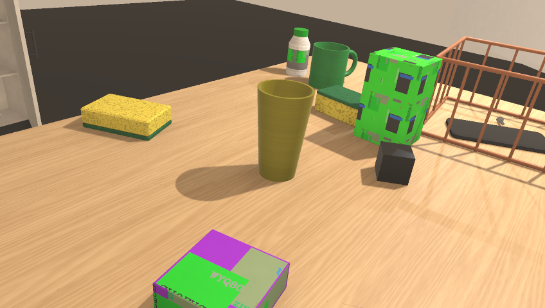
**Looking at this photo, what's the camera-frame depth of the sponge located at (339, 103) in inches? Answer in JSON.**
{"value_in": 26.3}

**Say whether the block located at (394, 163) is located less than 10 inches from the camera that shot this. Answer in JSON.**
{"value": false}

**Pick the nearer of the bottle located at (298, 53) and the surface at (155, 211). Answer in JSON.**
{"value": "surface at (155, 211)"}

